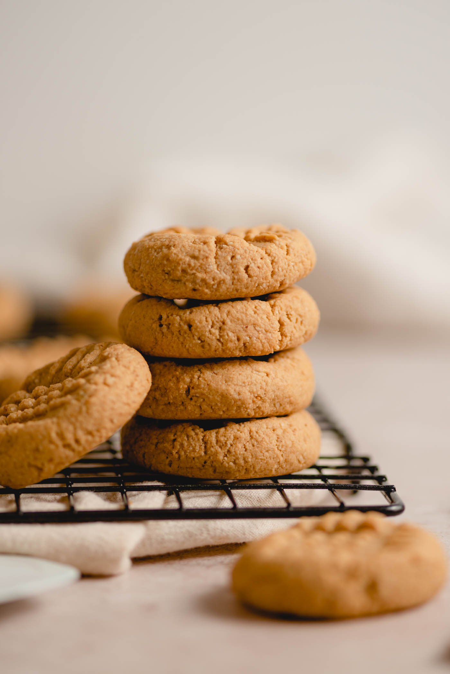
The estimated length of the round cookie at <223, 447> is 6.0 centimeters.
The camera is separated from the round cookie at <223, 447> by 33.6 centimeters.
